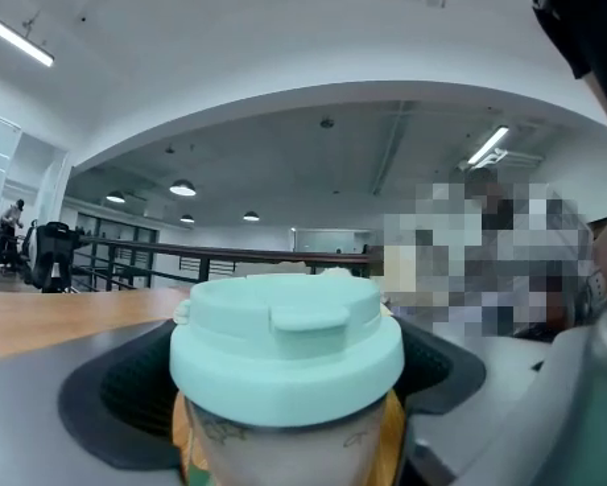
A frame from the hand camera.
1. For this image, determine the depth of the point at <378, 153>. No need to be exact. Answer in a sentence.
From where the picture was taken, the point at <378, 153> is about 3.9 metres away.
2. What's the straight distance from the point at <186, 93> over to the point at <310, 44>? No need to be exact. Answer in a sentence.
The point at <186, 93> and the point at <310, 44> sit about 1.3 metres from each other.
3. the depth at the point at <186, 93>? No need to be exact. Answer in a sentence.
The range from the camera to the point at <186, 93> is 1.4 metres.
